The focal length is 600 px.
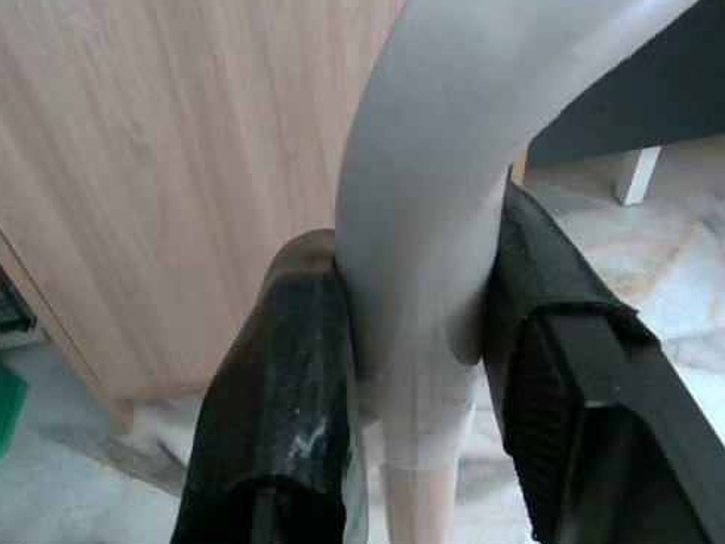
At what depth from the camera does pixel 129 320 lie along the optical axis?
72.0 centimetres

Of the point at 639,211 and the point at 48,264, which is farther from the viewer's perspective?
the point at 639,211

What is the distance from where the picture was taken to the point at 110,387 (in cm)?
80.6

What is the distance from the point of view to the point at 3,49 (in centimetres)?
46.1

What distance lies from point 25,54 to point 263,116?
202 millimetres

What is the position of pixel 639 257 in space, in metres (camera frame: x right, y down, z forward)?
(0.483, -0.027, 1.055)

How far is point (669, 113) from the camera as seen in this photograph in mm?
875

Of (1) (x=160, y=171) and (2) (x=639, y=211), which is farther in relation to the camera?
(2) (x=639, y=211)

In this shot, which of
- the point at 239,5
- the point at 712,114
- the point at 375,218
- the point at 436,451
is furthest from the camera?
the point at 712,114

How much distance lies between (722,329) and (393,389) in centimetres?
102.2

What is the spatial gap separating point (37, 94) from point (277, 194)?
0.241 metres

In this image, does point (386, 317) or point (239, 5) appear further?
point (239, 5)

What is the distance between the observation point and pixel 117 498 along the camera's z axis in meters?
0.813

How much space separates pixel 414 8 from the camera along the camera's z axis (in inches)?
2.42

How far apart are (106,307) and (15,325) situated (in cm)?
35.1

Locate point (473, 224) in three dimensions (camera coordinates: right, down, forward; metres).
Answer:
(0.012, -0.005, 0.066)

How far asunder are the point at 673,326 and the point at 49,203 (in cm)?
89.0

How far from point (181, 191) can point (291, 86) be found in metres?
0.159

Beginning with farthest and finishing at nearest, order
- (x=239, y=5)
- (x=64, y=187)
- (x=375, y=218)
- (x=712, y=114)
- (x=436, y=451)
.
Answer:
(x=712, y=114)
(x=64, y=187)
(x=239, y=5)
(x=436, y=451)
(x=375, y=218)

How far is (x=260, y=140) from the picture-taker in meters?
0.574

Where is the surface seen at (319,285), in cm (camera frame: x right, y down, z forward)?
(-0.5, 0.1, 7.2)

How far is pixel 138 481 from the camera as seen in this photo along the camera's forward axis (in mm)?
828

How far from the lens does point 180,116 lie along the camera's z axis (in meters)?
0.537
